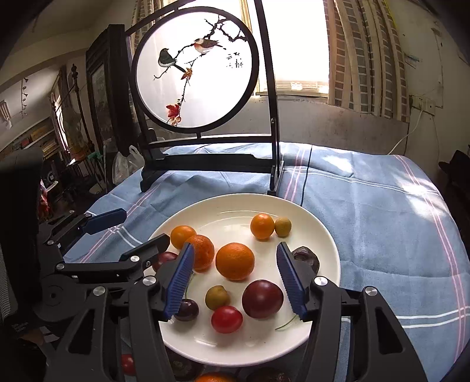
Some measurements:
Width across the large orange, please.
Approx. 0.044 meters.
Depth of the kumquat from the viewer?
Approx. 0.241 meters.
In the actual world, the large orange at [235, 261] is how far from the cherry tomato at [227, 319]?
Approx. 0.063 meters.
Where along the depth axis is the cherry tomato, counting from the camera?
Approx. 0.143 meters.
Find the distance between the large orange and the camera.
Approx. 0.185 meters.
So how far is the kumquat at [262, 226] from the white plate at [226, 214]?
Approx. 0.078 meters.
